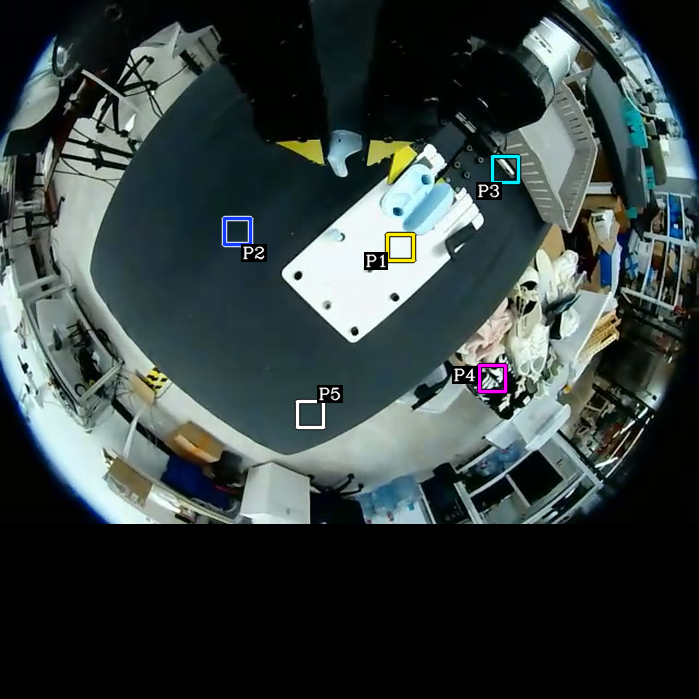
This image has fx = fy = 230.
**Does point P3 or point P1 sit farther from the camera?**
point P1

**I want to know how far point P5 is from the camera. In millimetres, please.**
373 millimetres

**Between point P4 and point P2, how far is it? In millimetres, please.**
914 millimetres

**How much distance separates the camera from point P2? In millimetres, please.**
313 millimetres

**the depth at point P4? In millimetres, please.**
623 millimetres

